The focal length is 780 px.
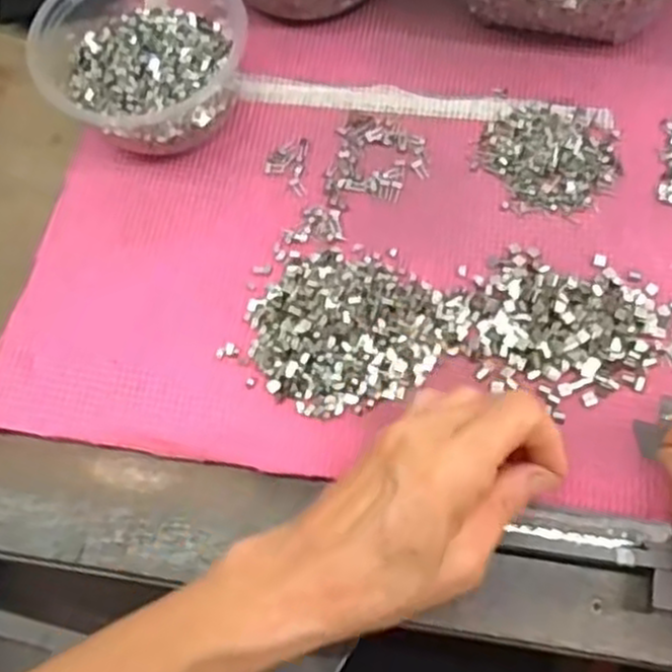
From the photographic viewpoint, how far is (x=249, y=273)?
0.440m

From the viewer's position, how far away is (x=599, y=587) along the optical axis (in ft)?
1.209

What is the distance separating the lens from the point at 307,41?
500mm

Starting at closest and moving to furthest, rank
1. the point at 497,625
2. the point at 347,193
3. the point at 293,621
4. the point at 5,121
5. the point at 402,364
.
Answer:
the point at 293,621 < the point at 497,625 < the point at 402,364 < the point at 347,193 < the point at 5,121

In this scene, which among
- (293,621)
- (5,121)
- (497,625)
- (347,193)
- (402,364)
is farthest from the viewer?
(5,121)

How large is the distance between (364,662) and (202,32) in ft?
1.441

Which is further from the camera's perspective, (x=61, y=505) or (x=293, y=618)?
(x=61, y=505)

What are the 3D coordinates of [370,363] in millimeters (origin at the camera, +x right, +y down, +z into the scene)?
(18, 14, 406)

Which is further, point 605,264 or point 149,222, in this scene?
point 149,222

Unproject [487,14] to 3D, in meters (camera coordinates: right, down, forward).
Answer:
(0.093, -0.197, 0.467)

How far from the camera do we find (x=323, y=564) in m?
0.299

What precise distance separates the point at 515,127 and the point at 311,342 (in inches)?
6.97

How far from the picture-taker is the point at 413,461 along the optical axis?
0.981ft

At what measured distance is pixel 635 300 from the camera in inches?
15.71

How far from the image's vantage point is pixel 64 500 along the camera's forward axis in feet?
1.361

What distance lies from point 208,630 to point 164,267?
8.38 inches

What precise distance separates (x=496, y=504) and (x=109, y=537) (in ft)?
0.654

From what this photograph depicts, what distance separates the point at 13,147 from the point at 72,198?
6.2cm

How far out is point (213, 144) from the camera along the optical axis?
474 mm

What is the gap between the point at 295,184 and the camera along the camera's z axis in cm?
45.8

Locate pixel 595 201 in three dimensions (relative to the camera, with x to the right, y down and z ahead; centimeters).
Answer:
(14.7, -7.7, 42.8)

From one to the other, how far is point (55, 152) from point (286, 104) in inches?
5.63
